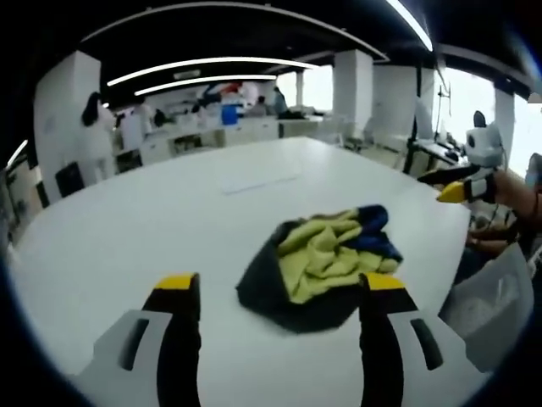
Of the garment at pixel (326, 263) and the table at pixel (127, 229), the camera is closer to the garment.
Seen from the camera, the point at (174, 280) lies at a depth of 9 cm.
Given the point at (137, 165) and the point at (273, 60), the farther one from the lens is the point at (273, 60).
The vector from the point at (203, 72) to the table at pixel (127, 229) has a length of 671 cm.
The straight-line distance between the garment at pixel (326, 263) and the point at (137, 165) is 306 cm.
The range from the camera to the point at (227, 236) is 36 cm.
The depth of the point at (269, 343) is 17 cm.
